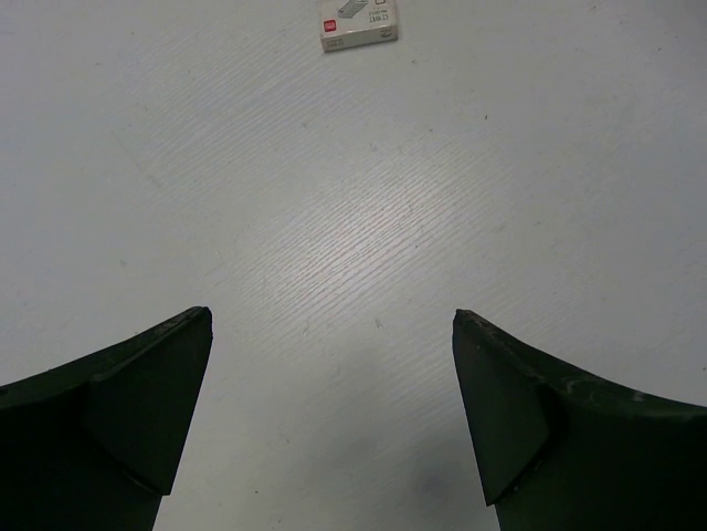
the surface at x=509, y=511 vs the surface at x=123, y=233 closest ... surface at x=509, y=511
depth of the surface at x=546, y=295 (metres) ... 0.28
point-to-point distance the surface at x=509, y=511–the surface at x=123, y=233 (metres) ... 0.31
